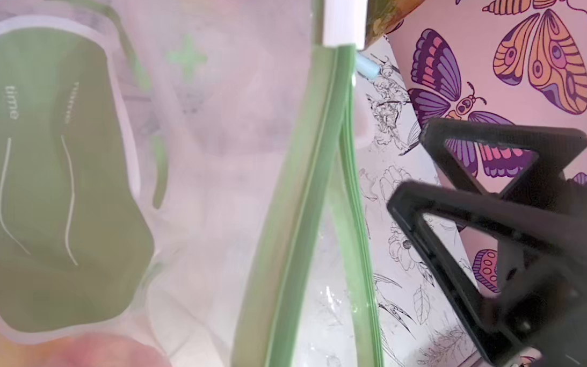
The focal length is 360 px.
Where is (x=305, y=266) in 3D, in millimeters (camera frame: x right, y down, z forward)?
(3, 21, 92)

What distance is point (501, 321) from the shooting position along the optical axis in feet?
0.496

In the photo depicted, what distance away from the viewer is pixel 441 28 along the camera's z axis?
0.723 m

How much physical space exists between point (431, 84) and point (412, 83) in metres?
0.040

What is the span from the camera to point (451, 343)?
1.874ft

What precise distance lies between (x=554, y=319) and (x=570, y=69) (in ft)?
1.918

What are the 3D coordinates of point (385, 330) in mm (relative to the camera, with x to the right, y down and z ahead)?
(128, 195, 495)

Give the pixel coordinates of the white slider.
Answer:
[344, 13]

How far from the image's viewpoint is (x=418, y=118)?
766 mm

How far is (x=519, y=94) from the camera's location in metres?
0.639

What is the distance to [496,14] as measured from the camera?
0.655 m

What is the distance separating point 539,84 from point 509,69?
52mm

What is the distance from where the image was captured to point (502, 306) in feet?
0.503

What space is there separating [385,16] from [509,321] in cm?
59.4

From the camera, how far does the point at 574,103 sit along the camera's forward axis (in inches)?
23.10
